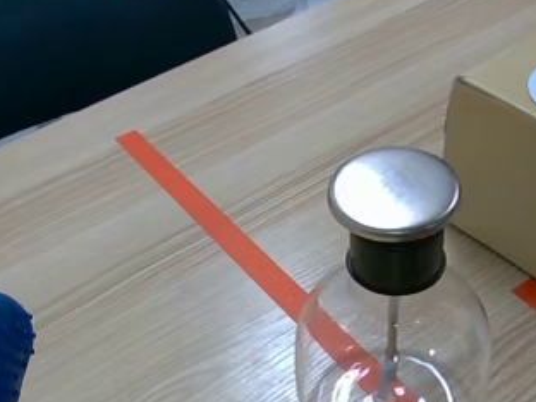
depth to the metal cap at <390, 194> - 0.246 m
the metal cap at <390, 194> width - 0.047 m
